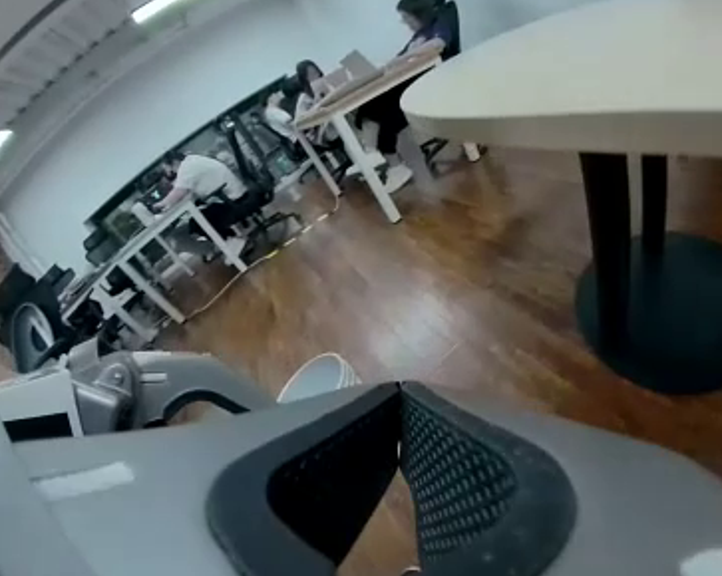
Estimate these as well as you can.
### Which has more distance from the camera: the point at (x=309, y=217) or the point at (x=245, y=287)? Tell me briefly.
Farther: the point at (x=309, y=217)

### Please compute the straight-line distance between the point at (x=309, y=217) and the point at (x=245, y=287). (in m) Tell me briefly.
It's about 0.69 meters.

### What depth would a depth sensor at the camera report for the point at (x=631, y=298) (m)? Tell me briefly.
Its depth is about 0.60 meters.

